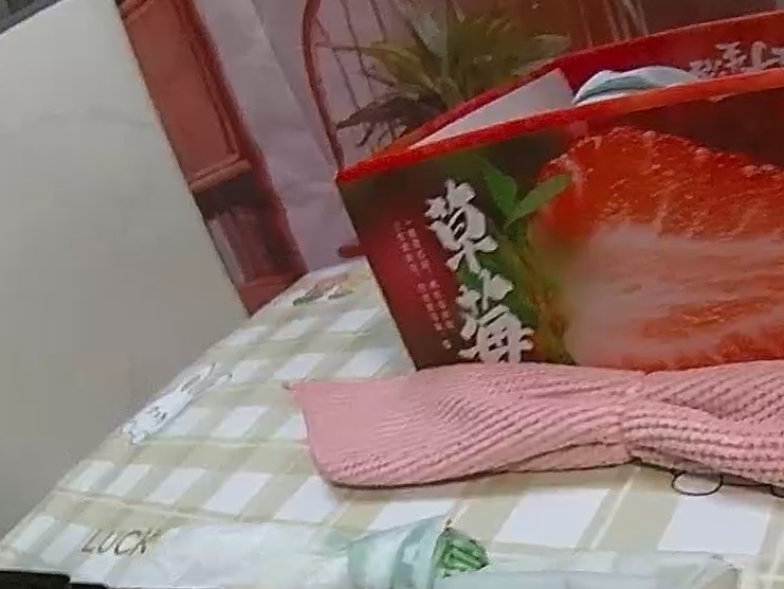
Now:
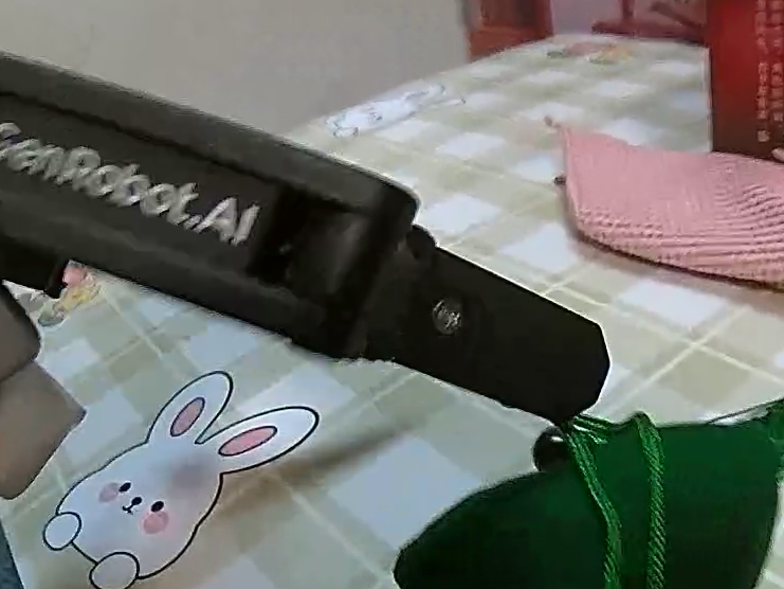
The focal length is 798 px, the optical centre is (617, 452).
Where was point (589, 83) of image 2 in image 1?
[330, 320]
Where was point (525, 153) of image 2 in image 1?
[283, 414]
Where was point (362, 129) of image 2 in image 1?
[151, 431]
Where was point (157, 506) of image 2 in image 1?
out of view
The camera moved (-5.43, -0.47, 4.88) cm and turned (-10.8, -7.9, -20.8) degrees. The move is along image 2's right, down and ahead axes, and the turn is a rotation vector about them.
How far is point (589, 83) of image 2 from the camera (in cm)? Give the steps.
Match in image 1: (330, 320)
Lens distortion: too large to triangulate
Depth by eye ~ 48.7 cm
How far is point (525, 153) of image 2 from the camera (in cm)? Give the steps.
Match in image 1: (283, 414)
Lens distortion: too large to triangulate
Depth by eye ~ 40.0 cm
